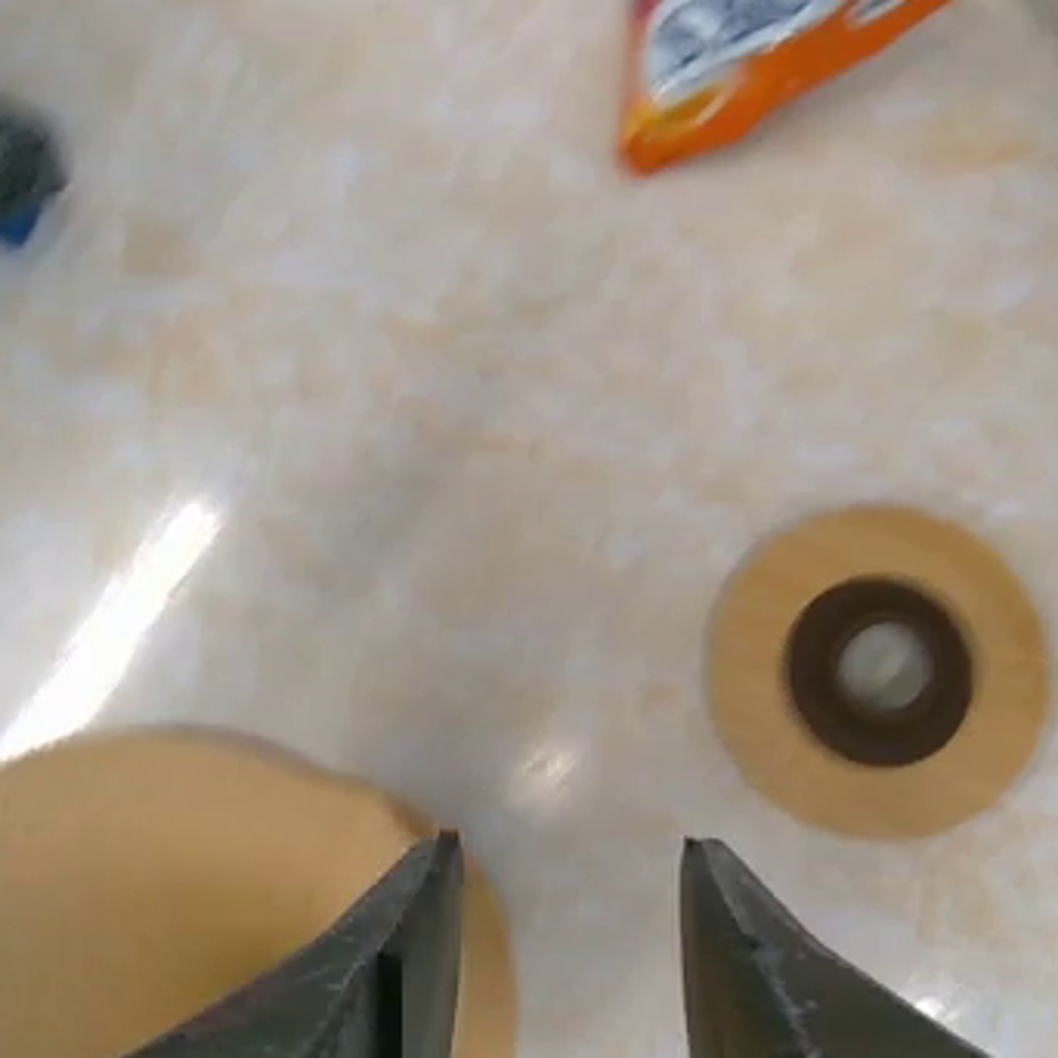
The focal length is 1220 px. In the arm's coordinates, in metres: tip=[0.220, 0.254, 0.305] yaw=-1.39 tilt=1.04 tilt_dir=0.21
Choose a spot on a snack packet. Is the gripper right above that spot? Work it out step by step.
Snack packet: at (740, 23)
Spot straight below the gripper: (616, 889)
Gap right in the picture ≈ 0.043 m
Gap up in the picture ≈ 0.292 m
Picture right, in the arm's axes = (cos(yaw), sin(yaw)) = (cos(-1.39), sin(-1.39)) = (0.180, -0.984)
Picture up, in the arm's axes = (-sin(yaw), cos(yaw)) = (0.984, 0.180)
Move = gap right × picture right + gap up × picture up = 0.043 × (0.180, -0.984) + 0.292 × (0.984, 0.180) = (0.295, 0.010) m
Target = tip + move = (0.220, 0.254) + (0.295, 0.010) = (0.515, 0.264) m
Length of the move = √(0.295² + 0.010²) = 0.295 m
Lined up (within 0.02 m)? 0.295 ≥ 0.02, so no
